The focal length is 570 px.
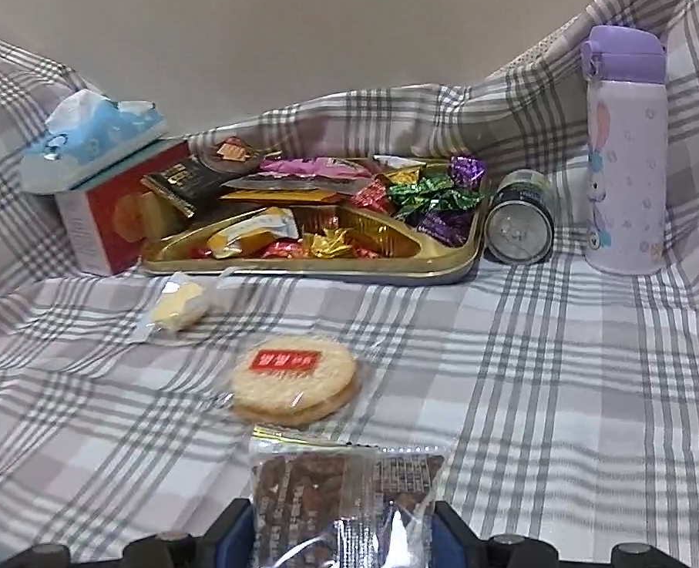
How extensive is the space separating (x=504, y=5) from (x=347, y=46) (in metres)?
0.17

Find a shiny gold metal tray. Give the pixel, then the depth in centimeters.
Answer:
[327, 263], 43.4 centimeters

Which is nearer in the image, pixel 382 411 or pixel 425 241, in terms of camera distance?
pixel 382 411

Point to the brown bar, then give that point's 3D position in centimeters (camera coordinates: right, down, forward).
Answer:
[344, 522], at (-0.1, 5.5, 12.5)

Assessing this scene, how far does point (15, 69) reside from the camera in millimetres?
579

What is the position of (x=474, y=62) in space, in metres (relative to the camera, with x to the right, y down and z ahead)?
(0.122, -0.223, 0.537)

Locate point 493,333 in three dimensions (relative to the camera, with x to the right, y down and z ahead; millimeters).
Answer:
(92, 30, 362)

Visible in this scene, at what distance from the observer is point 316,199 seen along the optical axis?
488 mm

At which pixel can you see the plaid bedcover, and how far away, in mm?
(596,406), 288 mm

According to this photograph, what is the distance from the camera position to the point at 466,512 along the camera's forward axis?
24.3 cm

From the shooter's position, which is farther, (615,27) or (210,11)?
(210,11)

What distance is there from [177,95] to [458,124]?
32.7 centimetres

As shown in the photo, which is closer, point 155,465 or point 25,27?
point 155,465

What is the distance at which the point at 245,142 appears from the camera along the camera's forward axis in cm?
60.0

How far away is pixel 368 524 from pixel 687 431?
22.1 centimetres

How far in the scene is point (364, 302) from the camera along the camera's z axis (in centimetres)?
40.9

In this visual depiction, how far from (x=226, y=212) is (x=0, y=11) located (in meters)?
0.48

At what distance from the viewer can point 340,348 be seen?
344 millimetres

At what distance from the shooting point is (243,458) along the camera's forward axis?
29.1 centimetres

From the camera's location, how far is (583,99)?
483 millimetres
